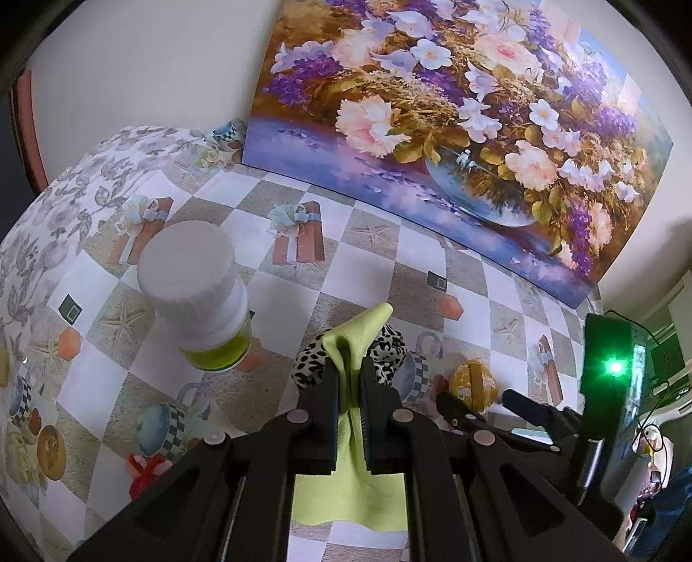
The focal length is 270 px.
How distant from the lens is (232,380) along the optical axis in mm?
179

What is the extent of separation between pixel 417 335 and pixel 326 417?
0.18 m

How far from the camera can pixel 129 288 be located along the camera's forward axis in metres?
0.19

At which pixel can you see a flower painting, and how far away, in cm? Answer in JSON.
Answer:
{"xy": [454, 108], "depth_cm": 22.3}

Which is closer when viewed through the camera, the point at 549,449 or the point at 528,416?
the point at 549,449

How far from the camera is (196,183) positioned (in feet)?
0.89

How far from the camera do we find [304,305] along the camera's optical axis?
0.23m

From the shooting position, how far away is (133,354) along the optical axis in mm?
162

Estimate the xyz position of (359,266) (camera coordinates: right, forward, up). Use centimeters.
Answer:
(1.4, 26.5, 3.1)

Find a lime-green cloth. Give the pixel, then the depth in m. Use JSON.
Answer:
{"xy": [353, 497], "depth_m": 0.109}

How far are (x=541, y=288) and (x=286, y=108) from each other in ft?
1.48

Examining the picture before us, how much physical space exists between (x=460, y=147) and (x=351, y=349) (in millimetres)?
277

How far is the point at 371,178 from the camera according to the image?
30.2cm

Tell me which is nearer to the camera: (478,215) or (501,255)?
(478,215)

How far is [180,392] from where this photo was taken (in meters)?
0.16

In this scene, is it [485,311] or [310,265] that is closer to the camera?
[310,265]

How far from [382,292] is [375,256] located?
0.147 feet

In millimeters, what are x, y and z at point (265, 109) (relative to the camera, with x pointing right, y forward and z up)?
(-99, 260, 235)

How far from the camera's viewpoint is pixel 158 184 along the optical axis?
0.777ft
